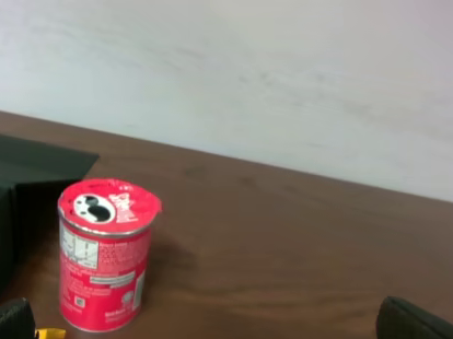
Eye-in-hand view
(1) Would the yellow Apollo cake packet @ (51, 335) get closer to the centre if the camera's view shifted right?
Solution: No
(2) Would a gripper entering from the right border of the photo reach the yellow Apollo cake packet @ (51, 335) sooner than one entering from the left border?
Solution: No
